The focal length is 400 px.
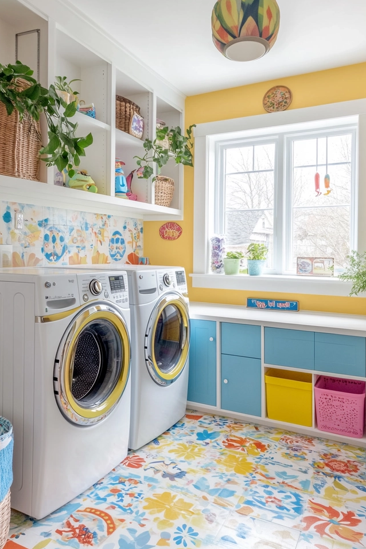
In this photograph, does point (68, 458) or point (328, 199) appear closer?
point (68, 458)

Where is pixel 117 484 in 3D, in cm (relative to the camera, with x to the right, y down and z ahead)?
(-33, 108, 200)

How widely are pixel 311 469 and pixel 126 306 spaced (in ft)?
4.44

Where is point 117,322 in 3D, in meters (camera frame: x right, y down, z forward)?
(-0.34, 0.25, 2.07)

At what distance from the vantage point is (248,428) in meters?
2.65

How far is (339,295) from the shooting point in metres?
2.86

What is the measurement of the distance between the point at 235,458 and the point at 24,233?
5.99ft

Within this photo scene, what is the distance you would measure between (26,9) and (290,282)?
2.33 m

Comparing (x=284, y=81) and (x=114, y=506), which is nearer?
(x=114, y=506)

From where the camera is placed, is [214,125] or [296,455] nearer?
[296,455]

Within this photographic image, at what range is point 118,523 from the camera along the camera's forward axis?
1704 millimetres

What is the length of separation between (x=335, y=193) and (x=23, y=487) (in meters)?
2.76

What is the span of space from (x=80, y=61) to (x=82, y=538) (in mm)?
2678

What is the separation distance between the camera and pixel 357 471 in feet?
6.94

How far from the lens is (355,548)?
60.9 inches

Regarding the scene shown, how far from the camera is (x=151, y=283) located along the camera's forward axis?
7.80ft

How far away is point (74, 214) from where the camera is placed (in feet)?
9.21

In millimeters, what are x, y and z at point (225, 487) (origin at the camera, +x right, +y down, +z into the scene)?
(217, 1083, 1975)

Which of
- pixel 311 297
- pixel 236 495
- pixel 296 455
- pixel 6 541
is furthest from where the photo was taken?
pixel 311 297

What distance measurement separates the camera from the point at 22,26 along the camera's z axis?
222 cm

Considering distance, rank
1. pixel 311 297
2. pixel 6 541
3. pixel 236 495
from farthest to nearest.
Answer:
1. pixel 311 297
2. pixel 236 495
3. pixel 6 541

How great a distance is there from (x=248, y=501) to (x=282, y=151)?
250 cm

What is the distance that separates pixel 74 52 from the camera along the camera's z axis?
2496mm
